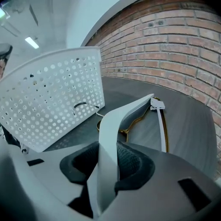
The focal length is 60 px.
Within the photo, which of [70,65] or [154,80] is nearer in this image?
[70,65]

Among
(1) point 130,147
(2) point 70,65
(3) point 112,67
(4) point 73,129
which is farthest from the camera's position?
(3) point 112,67

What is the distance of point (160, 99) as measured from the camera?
0.887ft

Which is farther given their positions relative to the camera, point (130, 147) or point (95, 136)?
point (95, 136)

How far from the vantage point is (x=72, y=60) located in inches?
4.67

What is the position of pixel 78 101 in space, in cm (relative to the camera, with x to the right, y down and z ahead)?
(-9.4, -2.7, 18.0)

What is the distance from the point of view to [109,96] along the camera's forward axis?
35.7 centimetres

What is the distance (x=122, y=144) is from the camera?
0.094 meters

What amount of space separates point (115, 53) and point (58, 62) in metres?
0.729

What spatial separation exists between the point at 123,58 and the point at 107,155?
0.747 metres

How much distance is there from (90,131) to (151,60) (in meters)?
0.580

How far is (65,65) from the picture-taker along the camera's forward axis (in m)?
0.113

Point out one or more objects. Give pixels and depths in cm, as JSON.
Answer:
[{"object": "basket wall", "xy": [49, 99], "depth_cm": 11.8}]

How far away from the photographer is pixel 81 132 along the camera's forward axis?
0.188m

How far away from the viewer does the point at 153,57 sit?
33.4 centimetres

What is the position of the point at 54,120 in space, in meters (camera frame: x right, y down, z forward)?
(-0.150, 0.027, 0.141)

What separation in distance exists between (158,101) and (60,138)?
35.1 cm

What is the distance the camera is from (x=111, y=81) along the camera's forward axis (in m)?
0.637
